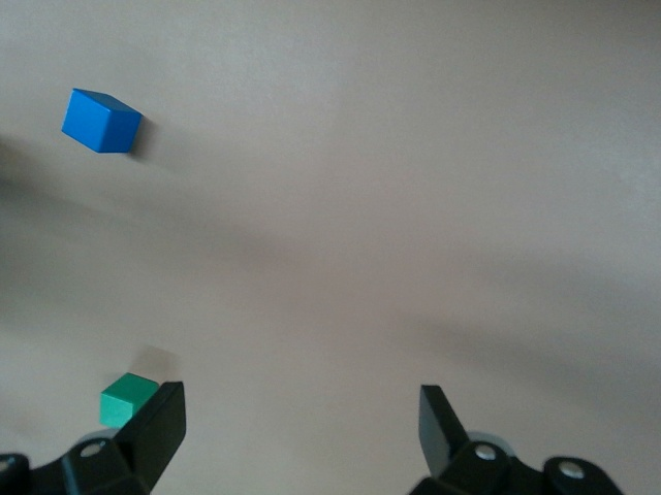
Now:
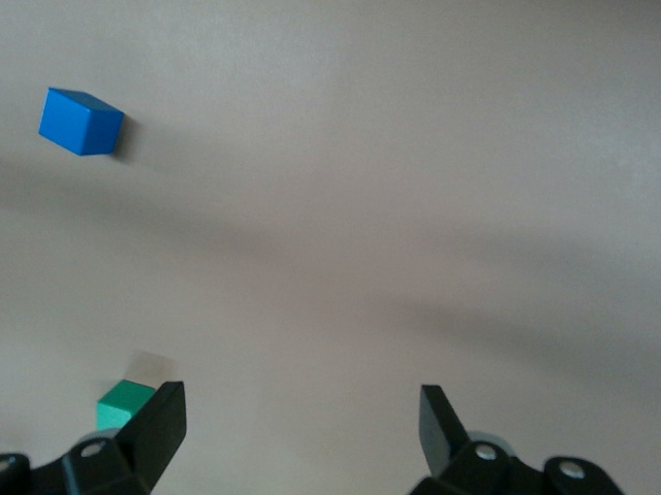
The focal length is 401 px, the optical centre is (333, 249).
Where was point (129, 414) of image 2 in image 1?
[132, 407]
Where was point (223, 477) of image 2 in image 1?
[220, 476]
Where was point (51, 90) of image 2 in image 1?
[75, 90]
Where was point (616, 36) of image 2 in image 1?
[617, 51]
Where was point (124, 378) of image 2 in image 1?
[129, 371]
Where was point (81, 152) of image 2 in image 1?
[99, 149]
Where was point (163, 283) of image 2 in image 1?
[171, 279]
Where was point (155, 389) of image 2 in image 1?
[157, 386]
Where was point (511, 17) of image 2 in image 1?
[515, 30]
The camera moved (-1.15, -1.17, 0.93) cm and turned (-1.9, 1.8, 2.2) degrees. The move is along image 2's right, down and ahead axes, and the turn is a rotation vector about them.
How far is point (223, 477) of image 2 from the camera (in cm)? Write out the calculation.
Same point in image 1: (220, 476)
Lens distortion: small
With the camera's turn undone = (220, 476) rotated by (1.9, -1.8, -2.2) degrees = (217, 465)
Disparity in y = 465 − 477 = -12 px
Pixels from centre = 465 − 249 = 216 px
Depth = (focal length × move down − pixels from centre × move ahead) / disparity = (401 × (-1.17) − 216 × 0.93) / (-12) = (-469.17 − 200.88) / (-12) = -670.05 / (-12) = 55.8 cm
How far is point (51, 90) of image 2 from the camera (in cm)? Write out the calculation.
Same point in image 1: (75, 90)
Lens distortion: small
With the camera's turn undone = (75, 90) rotated by (1.9, -1.8, -2.2) degrees = (47, 81)
Disparity in y = 81 − 90 = -9 px, too small to triangulate
Depth ≈ 38.6 cm
